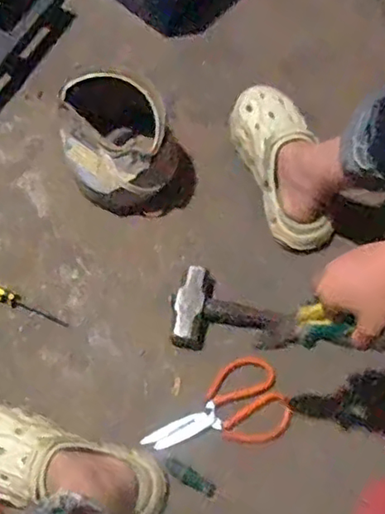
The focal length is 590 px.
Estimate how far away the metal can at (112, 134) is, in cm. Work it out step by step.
Endpoints: (119, 73), (119, 214)
True size ≈ 20.7 cm
Size in pixels = 214 - 73 = 141 px
Depth = focal length × true size / size in pixels = 590 × 20.7 / 141 = 86.6 cm
